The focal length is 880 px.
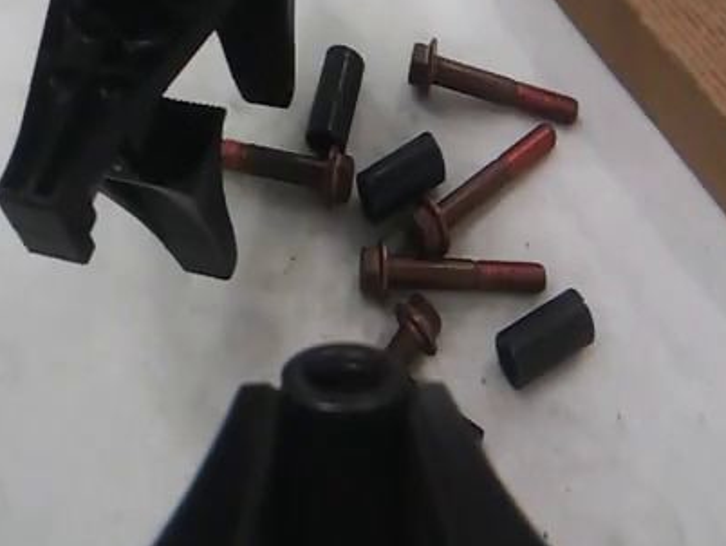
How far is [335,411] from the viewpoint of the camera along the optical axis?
0.106 metres

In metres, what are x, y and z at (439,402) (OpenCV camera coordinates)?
(0.010, 0.016, 0.116)

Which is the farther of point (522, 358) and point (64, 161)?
point (522, 358)

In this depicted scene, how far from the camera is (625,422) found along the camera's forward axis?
0.292m

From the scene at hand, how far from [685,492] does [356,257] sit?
12.5 cm

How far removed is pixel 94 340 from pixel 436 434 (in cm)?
20.6

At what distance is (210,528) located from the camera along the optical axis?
9.0cm

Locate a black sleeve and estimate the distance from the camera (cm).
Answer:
(345,385), 11.2 cm

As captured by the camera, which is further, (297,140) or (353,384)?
(297,140)

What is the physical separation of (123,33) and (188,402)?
0.134 meters

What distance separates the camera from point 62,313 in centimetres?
29.1

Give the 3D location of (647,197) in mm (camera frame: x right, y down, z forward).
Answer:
(101, -27, 320)

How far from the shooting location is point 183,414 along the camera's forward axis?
284 millimetres

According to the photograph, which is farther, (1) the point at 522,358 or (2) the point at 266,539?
(1) the point at 522,358

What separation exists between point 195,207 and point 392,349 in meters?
0.095

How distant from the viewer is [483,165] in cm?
32.0

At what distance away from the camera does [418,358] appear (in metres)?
0.295

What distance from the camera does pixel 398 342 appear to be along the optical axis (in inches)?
11.51
